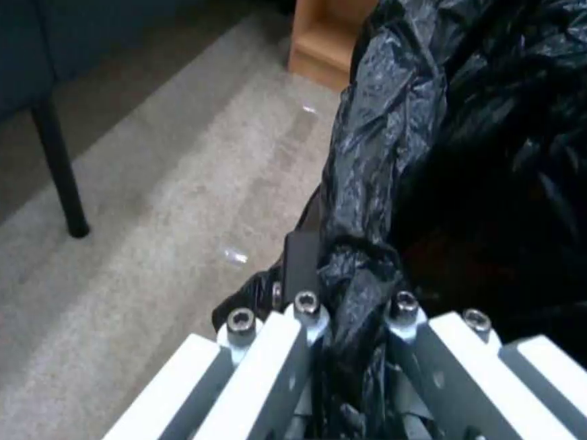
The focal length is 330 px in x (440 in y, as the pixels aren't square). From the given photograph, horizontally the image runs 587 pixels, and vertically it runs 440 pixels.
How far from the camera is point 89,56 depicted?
1.392 feet

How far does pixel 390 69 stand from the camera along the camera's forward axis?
0.136 meters

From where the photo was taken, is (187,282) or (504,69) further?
(187,282)

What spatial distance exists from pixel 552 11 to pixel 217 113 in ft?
2.249

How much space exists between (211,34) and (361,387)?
1.025m

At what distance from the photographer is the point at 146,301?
47.3 centimetres

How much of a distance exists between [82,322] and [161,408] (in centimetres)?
45.6

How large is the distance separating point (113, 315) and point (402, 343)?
459mm

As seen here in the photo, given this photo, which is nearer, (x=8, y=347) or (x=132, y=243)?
(x=8, y=347)

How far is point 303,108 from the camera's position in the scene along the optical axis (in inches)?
32.81

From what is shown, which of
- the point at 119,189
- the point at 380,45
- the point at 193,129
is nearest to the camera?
the point at 380,45

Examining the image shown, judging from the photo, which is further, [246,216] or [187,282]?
[246,216]

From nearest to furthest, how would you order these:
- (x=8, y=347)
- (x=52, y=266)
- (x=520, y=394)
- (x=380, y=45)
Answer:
(x=520, y=394) → (x=380, y=45) → (x=8, y=347) → (x=52, y=266)

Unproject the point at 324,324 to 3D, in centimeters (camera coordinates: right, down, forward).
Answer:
(0.9, 2.3, 9.9)

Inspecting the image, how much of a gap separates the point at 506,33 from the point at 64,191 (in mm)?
533

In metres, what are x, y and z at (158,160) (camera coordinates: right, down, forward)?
(-0.257, -0.085, 0.640)

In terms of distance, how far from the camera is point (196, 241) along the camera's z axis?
54.5cm

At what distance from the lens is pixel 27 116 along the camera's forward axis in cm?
64.6

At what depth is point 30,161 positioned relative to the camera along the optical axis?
1.916 ft

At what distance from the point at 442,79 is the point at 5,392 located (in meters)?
0.496

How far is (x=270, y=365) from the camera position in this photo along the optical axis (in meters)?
0.077

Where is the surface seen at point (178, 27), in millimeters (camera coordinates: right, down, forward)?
(-332, -416, 967)

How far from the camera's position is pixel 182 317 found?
467 mm
